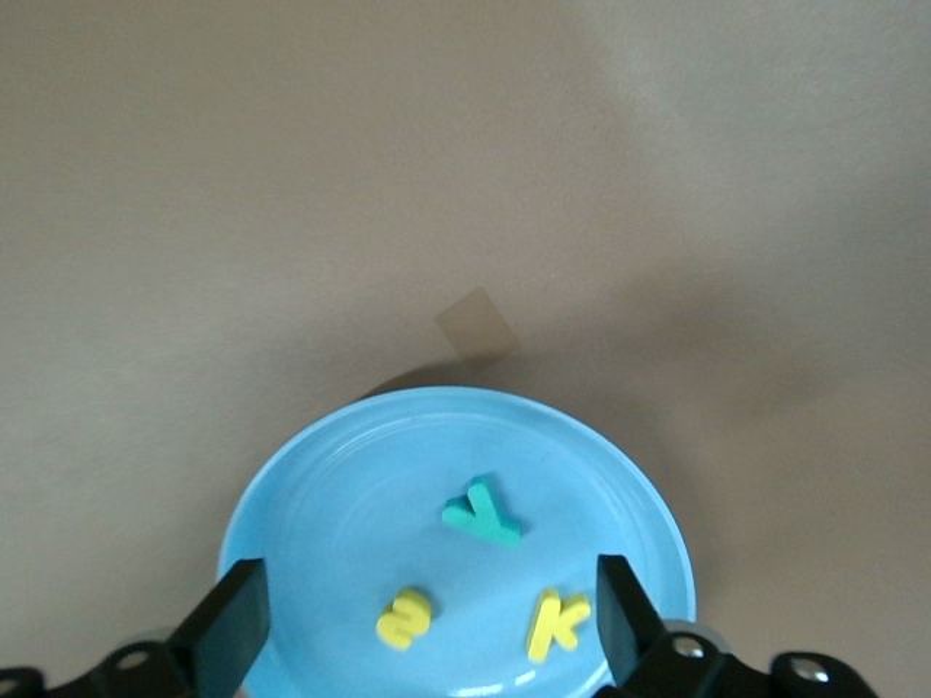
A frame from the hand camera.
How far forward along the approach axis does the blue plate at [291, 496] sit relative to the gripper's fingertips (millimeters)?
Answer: 74 millimeters
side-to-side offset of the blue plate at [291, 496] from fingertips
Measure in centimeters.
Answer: left: 6.5 centimeters
